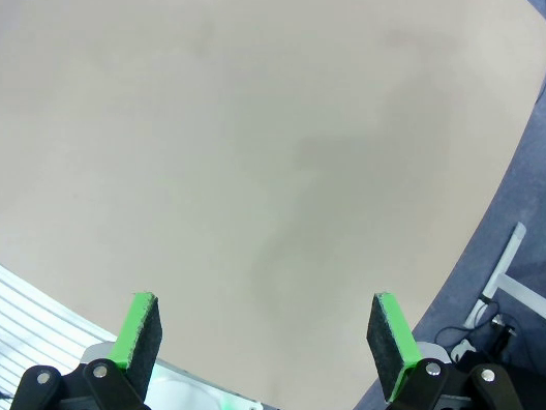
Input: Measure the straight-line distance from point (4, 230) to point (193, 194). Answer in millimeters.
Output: The distance of point (4, 230) from point (193, 194) is about 224 mm.
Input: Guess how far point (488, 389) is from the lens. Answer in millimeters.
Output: Point (488, 389) appears at a camera distance of 78 mm.
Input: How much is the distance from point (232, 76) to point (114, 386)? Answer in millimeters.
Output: The Euclidean distance from point (232, 76) to point (114, 386) measures 305 mm.
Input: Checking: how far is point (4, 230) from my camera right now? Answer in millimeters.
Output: Point (4, 230) sits 338 mm from the camera.
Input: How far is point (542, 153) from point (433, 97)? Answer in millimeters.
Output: The 3D distance between point (542, 153) and point (433, 97) comes to 1195 mm.
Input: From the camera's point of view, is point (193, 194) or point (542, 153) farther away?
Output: Looking at point (542, 153) and point (193, 194), the one further back is point (542, 153).
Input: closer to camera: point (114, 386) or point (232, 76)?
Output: Of point (114, 386) and point (232, 76), the shallower in depth is point (114, 386).
